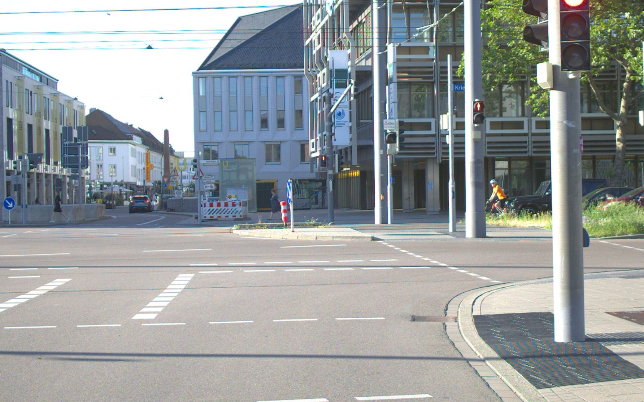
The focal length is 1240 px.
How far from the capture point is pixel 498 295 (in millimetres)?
16205

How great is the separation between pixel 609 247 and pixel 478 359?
16.3 meters

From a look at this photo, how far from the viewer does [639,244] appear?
27.1 metres

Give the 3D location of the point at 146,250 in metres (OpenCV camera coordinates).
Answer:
(-3.71, 1.04, 26.10)

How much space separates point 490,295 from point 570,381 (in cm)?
693

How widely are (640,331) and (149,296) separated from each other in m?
6.92

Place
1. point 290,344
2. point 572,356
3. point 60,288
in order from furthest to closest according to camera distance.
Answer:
point 60,288 → point 290,344 → point 572,356

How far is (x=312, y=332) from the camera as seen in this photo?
1257cm

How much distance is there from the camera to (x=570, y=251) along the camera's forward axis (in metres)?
25.5

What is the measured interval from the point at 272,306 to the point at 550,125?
5432 cm

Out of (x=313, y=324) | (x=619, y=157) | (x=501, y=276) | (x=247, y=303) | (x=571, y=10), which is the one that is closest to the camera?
(x=313, y=324)

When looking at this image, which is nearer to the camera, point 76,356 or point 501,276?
point 76,356

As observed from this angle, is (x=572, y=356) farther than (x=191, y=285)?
No

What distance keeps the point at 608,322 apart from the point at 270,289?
588cm

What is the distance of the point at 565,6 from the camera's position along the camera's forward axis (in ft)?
191

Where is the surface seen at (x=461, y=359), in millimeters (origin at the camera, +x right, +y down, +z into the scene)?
(1201, 1355, 10629)

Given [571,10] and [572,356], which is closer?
[572,356]

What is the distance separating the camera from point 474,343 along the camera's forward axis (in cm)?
1161

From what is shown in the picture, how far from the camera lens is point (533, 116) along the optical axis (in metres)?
66.2

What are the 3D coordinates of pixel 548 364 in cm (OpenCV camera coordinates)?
(188, 135, 1025)

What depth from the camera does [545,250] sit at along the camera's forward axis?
25.5m

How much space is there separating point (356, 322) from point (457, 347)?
2.04m

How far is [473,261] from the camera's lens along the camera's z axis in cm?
2273
